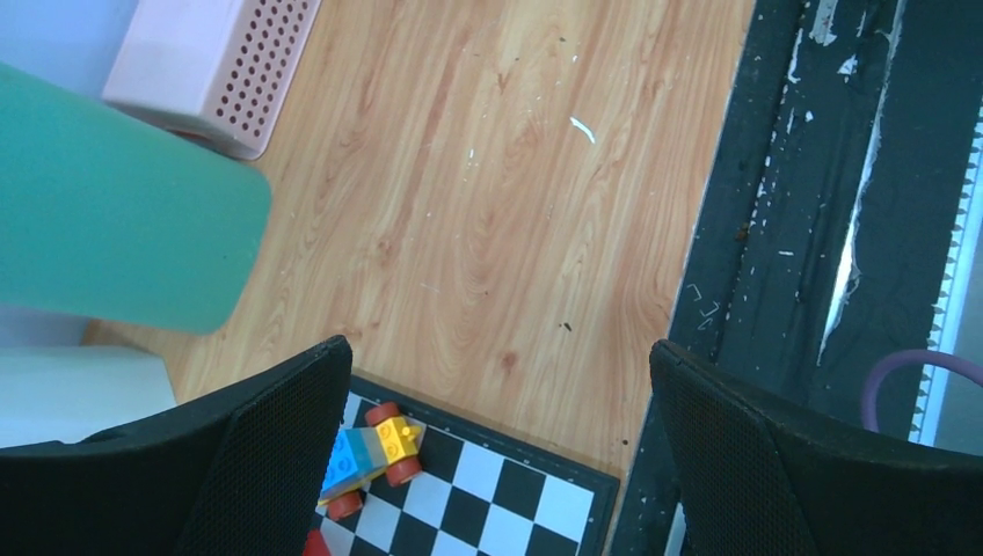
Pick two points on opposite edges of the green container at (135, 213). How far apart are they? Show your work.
True size ≈ 18.7 cm
Edges: (108, 318), (137, 120)
Size in pixels = √((137 − 108)² + (318 − 120)²) = 200 px
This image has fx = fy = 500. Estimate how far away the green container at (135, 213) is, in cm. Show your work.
Depth = focal length × true size / size in pixels = 500 × 18.7 / 200 = 46.8 cm
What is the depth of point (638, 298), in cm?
38.6
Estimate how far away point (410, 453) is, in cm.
38.9
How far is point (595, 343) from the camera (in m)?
0.39
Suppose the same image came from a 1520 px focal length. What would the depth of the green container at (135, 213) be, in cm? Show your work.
Depth = focal length × true size / size in pixels = 1520 × 18.7 / 200 = 142.1 cm
